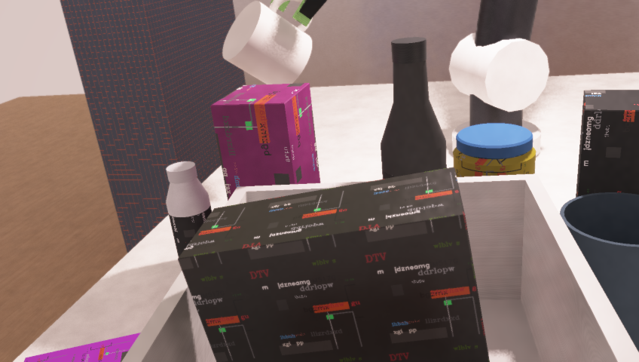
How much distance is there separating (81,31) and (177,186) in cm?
155.6

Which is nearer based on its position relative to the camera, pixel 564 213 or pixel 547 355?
pixel 547 355

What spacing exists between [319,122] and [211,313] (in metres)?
0.808

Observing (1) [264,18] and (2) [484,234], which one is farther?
(1) [264,18]

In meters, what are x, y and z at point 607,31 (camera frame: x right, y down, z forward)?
(1.314, -0.682, 2.570)

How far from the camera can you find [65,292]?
2.171 metres

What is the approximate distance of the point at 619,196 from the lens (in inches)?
17.70

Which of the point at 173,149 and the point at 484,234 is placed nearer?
the point at 484,234

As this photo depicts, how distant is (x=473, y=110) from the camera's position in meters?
0.828

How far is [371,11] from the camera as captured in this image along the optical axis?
3.586 meters

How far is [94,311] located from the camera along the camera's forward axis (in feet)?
1.874

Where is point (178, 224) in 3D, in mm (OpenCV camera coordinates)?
(-148, 46, 594)

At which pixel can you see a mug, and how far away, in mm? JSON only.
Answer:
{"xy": [267, 44], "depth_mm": 680}

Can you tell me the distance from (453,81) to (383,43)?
2.838 m

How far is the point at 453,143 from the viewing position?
86.0 cm

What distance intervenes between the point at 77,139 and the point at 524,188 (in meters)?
4.185

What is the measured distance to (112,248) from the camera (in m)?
2.471

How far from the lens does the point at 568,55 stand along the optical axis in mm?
2740
